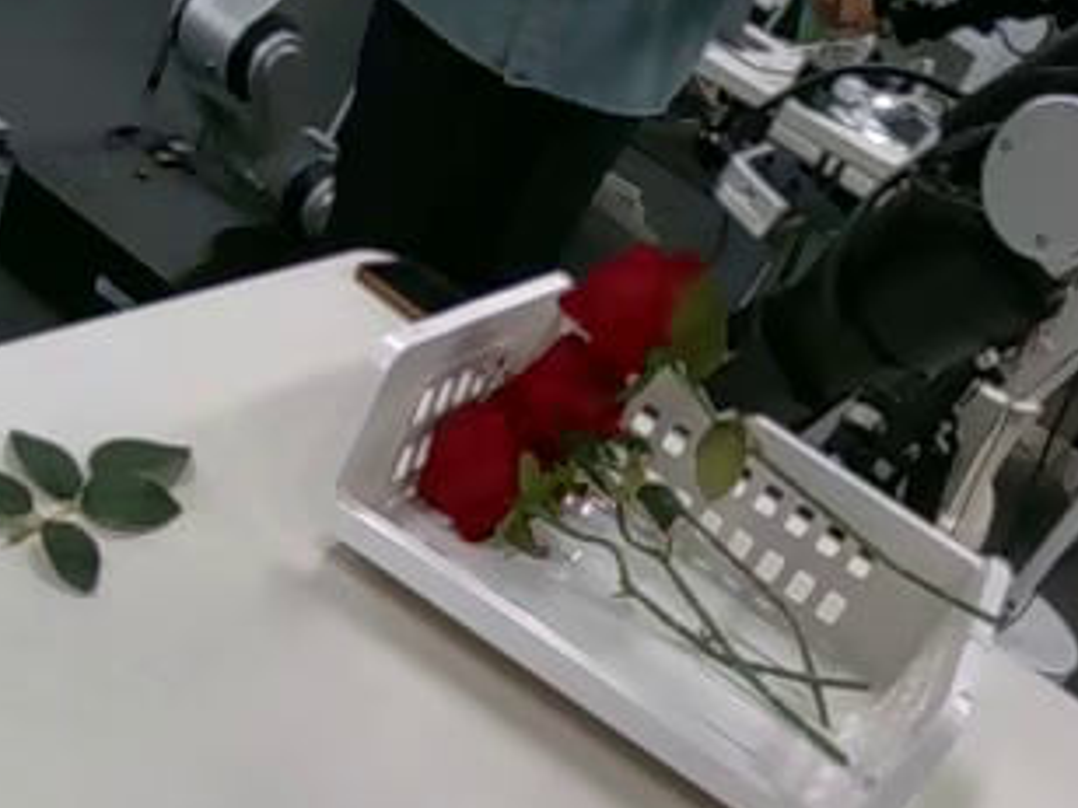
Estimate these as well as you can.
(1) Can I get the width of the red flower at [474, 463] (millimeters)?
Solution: 64 mm
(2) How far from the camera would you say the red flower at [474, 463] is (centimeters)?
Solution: 79.8 cm
